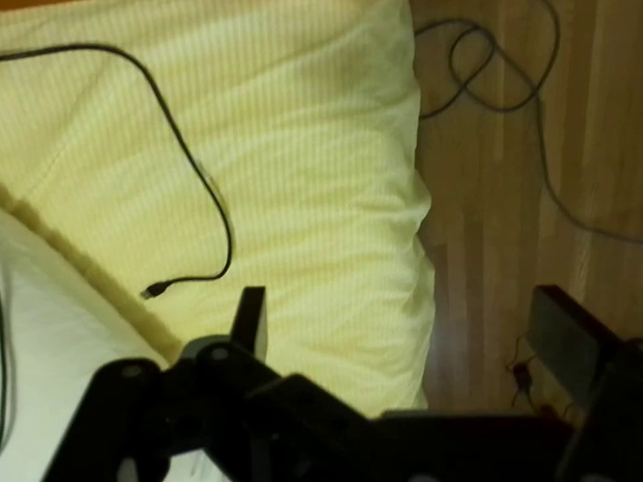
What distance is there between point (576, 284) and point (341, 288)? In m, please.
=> 1.28 m
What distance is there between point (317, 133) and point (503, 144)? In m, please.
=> 0.99 m
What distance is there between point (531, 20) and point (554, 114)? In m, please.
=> 0.26 m
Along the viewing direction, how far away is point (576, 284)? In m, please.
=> 1.60 m
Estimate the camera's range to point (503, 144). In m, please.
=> 1.35 m
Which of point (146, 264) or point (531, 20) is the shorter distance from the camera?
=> point (146, 264)
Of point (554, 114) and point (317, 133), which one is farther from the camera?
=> point (554, 114)
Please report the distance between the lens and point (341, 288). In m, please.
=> 0.60 m
